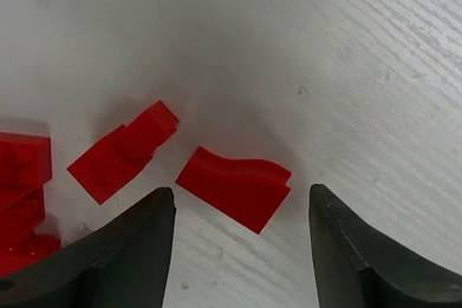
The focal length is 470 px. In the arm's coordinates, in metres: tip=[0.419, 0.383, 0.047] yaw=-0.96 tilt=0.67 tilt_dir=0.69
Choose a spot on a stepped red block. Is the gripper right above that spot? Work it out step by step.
Stepped red block: pixel (246, 190)
Where the gripper would land: (241, 194)
Error right in the picture ≈ 0.002 m
Error up in the picture ≈ 0.001 m
Picture right, in the arm's axes = (cos(yaw), sin(yaw)) = (cos(-0.96), sin(-0.96)) = (0.574, -0.819)
Picture up, in the arm's axes = (-sin(yaw), cos(yaw)) = (0.819, 0.574)
Move = error right * picture right + error up * picture up = 0.002 * (0.574, -0.819) + 0.001 * (0.819, 0.574) = (0.002, -0.001) m
New position = tip + move = (0.419, 0.383) + (0.002, -0.001) = (0.421, 0.382) m
Length of the move = sqrt(0.002^2 + (-0.001)^2) = 0.002 m
Lined up (within 0.02 m)? 0.002 < 0.02, so yes
